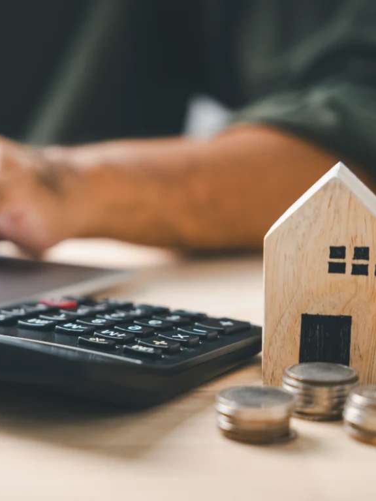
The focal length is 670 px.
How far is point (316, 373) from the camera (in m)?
0.278
